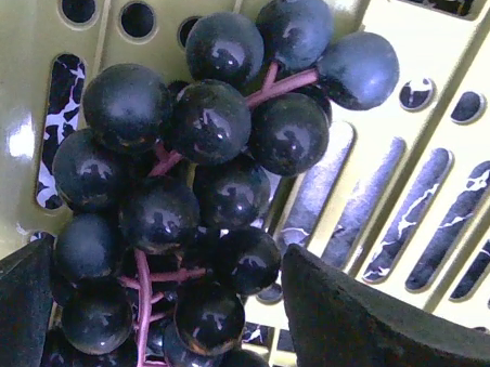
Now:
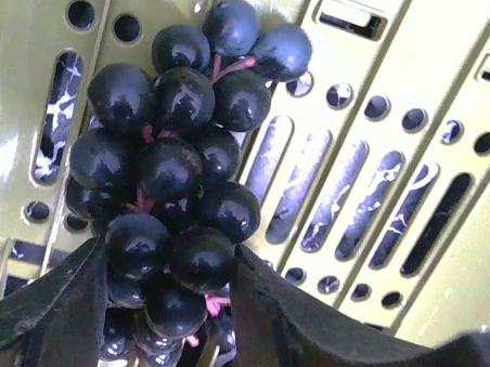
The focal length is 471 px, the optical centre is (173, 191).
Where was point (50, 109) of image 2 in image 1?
[51, 120]
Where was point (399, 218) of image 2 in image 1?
out of view
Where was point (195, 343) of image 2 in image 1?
out of view
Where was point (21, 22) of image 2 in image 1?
[4, 19]
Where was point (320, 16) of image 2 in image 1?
out of view
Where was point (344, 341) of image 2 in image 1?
on the gripper
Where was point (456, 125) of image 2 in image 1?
out of view
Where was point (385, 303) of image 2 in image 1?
hidden
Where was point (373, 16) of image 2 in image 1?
out of view
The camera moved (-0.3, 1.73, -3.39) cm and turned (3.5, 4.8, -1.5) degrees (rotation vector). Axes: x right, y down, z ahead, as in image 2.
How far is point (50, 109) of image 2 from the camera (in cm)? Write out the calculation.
In image 1: (51, 120)
Lens distortion: small
Corrected for the turn = (51, 120) rotated by (-3.5, -4.8, 1.5) degrees = (11, 144)
Parallax in x = 11 - 50 = -39 px
Pixels from centre = 11 - 173 = -162 px
Depth = (focal length × move right - pixels from centre × move ahead) / parallax = (471 × (-0.3) - (-162) × (-3.39)) / (-39) = (-141.3 - 549.18) / (-39) = -690.48 / (-39) = 17.7 cm
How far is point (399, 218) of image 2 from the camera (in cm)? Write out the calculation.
In image 1: out of view, so can't triangulate
Depth by eye ≈ 19.2 cm
